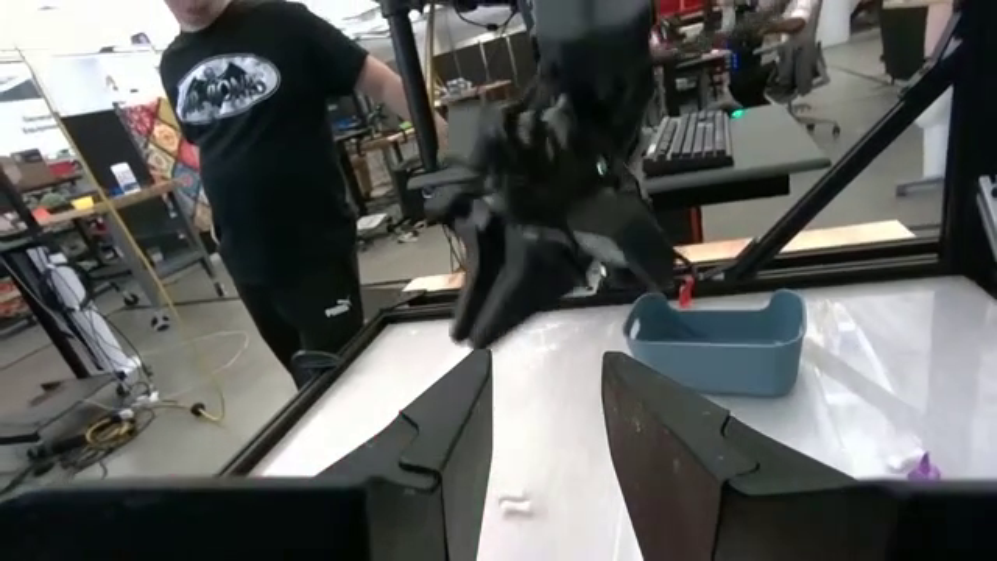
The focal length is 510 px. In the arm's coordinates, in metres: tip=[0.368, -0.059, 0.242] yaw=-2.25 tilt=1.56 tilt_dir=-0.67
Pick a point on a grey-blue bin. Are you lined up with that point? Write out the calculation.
Grey-blue bin: pixel (725, 351)
Where the gripper would land if lowered straight down: below the picture
Gap right in the picture ≈ 0.143 m
Gap up in the picture ≈ 0.283 m
Picture right, in the arm's axes = (cos(yaw), sin(yaw)) = (cos(-2.25), sin(-2.25)) = (-0.628, -0.778)
Picture up, in the arm's axes = (-sin(yaw), cos(yaw)) = (0.778, -0.628)
Move = gap right * picture right + gap up * picture up = 0.143 * (-0.628, -0.778) + 0.283 * (0.778, -0.628) = (0.130, -0.289) m
New position = tip + move = (0.368, -0.059) + (0.130, -0.289) = (0.498, -0.348) m
Distance to move = sqrt(0.130^2 + (-0.289)^2) = 0.317 m
Lined up (within 0.02 m)? 0.317 >= 0.02, so no
